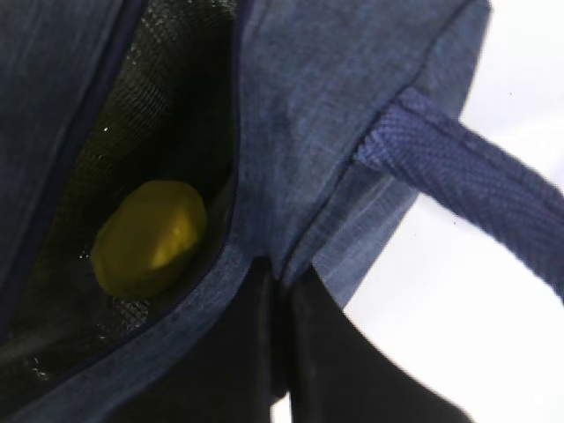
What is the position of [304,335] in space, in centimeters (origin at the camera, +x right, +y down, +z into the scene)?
(0.4, 2.6, 8.0)

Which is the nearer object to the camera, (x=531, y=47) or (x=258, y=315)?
(x=258, y=315)

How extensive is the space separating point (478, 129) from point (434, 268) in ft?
0.320

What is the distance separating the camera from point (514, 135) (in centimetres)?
28.7

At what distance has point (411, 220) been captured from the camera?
0.286 m

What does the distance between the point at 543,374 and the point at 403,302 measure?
9.1cm

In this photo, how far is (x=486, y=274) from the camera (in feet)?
0.905

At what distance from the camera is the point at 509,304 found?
272 mm

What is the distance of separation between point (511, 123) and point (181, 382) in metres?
0.288

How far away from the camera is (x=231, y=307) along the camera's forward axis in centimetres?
8.9

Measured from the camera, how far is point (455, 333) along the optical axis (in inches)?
10.72

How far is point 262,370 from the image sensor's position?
69mm

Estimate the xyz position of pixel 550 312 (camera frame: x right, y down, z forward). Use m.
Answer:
(0.164, 0.072, 0.268)

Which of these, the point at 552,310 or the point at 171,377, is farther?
the point at 552,310

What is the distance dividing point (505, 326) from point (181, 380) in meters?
0.261

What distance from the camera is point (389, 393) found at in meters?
0.062
